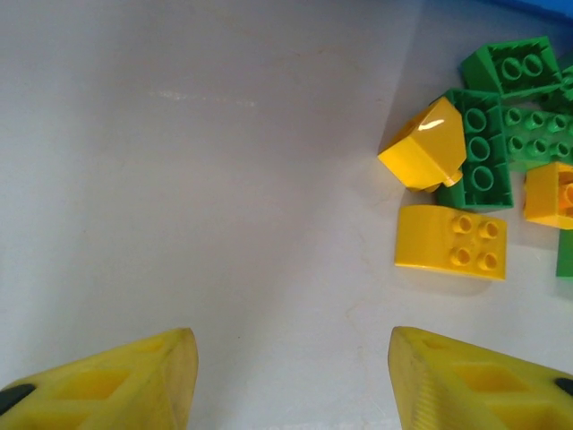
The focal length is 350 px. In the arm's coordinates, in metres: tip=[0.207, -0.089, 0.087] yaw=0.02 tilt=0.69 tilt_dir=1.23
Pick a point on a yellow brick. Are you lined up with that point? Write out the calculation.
Yellow brick: at (452, 243)
Where the gripper would land if lowered straight down: (249, 318)
Gap right in the picture ≈ 0.096 m
Gap up in the picture ≈ 0.034 m
Picture right, in the arm's axes = (cos(yaw), sin(yaw)) = (cos(0.02), sin(0.02)) = (1.000, 0.020)
Picture up, in the arm's axes = (-sin(yaw), cos(yaw)) = (-0.020, 1.000)
Move = gap right × picture right + gap up × picture up = 0.096 × (1.000, 0.020) + 0.034 × (-0.020, 1.000) = (0.095, 0.036) m
Target = tip + move = (0.207, -0.089) + (0.095, 0.036) = (0.302, -0.053) m
Length of the move = √(0.095² + 0.036²) = 0.102 m
Lined up (within 0.02 m)? 0.102 ≥ 0.02, so no
